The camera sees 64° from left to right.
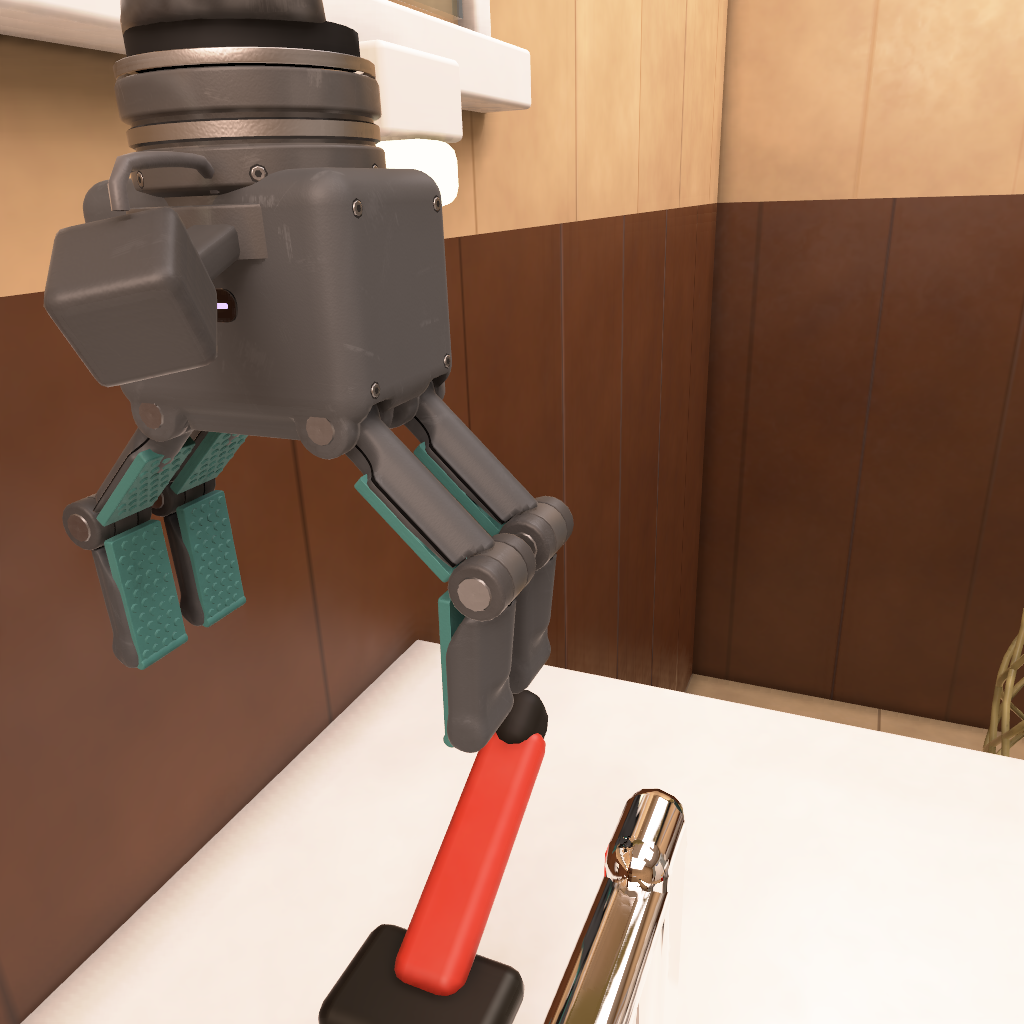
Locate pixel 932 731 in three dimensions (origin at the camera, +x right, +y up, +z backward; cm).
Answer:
(107.4, -56.1, -209.4)

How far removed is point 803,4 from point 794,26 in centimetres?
4.1

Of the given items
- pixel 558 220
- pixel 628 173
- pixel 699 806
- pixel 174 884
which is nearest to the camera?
pixel 174 884

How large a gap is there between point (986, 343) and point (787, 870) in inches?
65.53

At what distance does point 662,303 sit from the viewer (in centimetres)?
154.2

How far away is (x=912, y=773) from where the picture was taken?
0.59 meters

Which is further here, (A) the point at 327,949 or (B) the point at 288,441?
(B) the point at 288,441

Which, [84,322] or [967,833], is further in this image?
[967,833]

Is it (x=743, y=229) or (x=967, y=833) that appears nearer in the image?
(x=967, y=833)

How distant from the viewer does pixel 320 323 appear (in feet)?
0.62

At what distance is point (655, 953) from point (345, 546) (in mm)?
505

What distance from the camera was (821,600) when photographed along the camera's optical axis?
215.0cm

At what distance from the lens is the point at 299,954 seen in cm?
46.5

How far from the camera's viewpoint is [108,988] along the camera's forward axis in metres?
0.45

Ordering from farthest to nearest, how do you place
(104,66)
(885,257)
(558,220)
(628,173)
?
(885,257) → (628,173) → (558,220) → (104,66)

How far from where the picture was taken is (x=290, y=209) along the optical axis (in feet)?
0.60

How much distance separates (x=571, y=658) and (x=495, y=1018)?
0.97m

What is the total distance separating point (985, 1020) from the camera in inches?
16.35

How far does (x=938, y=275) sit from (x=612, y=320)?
3.172ft

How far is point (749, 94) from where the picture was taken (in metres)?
1.81

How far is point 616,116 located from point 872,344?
39.82 inches

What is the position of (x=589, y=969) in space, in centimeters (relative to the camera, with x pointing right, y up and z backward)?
(1.5, -9.1, -16.3)

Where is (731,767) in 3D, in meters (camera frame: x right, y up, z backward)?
(0.161, -0.188, -0.602)
